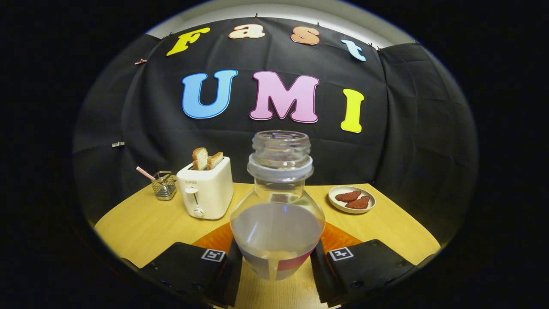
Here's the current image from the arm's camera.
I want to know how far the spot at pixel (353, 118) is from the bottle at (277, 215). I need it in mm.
About 852 millimetres apart.

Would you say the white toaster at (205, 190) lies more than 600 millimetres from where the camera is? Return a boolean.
false

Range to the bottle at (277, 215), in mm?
Roughly 78 millimetres.

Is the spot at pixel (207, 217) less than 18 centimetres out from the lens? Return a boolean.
false

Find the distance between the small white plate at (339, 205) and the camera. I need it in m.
It's roughly 0.432 metres from the lens.

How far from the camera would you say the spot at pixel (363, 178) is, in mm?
Close to 835 millimetres.

